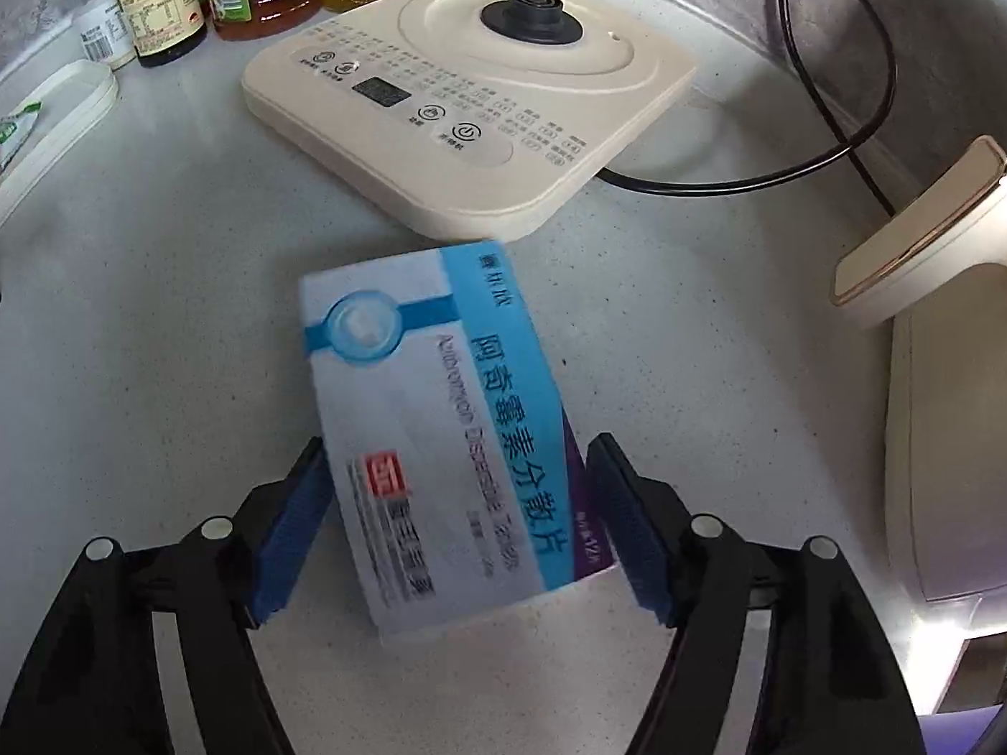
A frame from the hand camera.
| Euclidean distance the blue-and-white box at pixel (457, 462) to the white appliance at pixel (468, 103) (inches) | 5 |
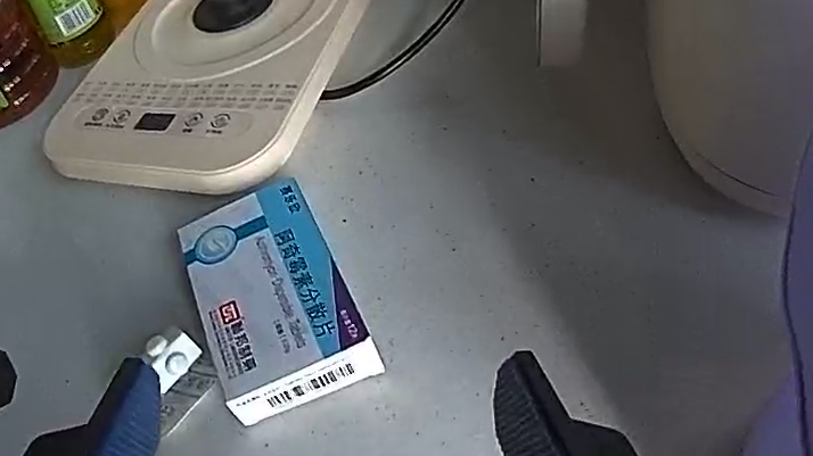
| Euclidean distance the white appliance at pixel (207, 90) to the box at pixel (282, 321) (inches) | 7 |
